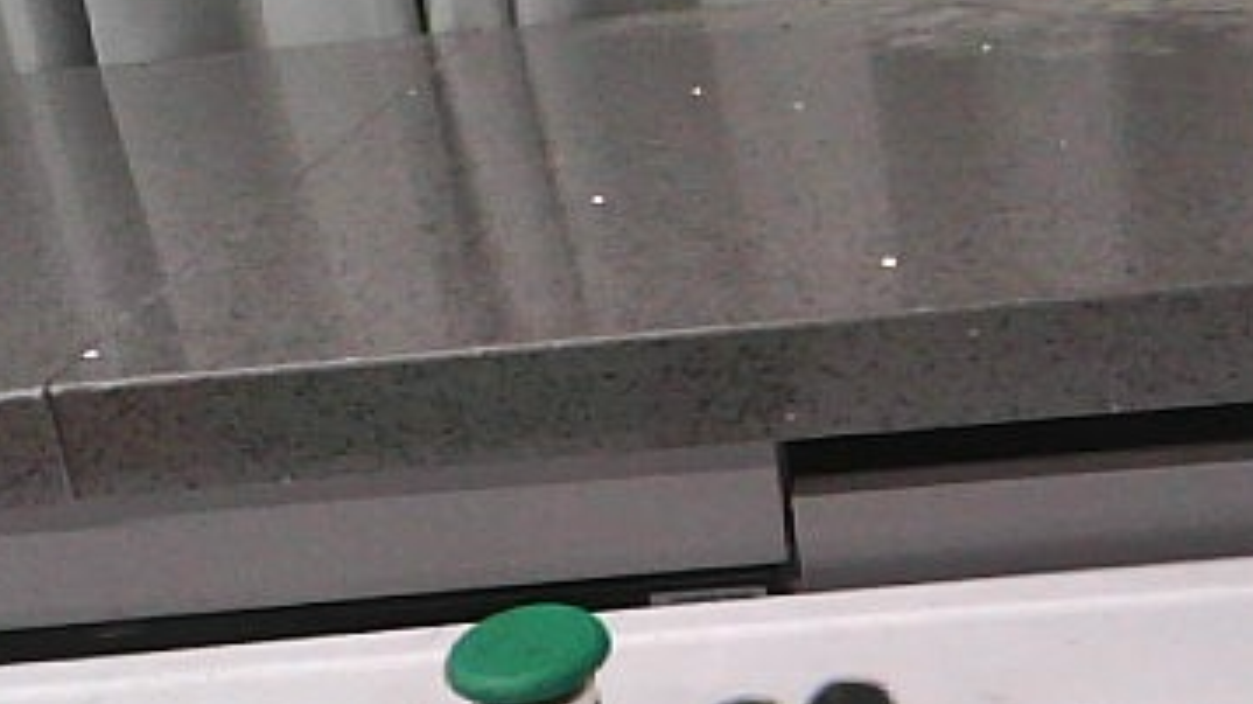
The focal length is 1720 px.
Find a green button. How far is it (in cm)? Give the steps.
Pixel: (526, 656)
Opposite edges: (449, 656), (603, 656)
Apparent span = 603 - 449 = 154 px
Physical span ≈ 3.6 cm
Depth = focal length · physical span / apparent span = 1720 · 3.6 / 154 = 40.2 cm
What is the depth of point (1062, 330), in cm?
52.2
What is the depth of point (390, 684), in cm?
54.0
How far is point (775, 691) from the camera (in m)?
0.51
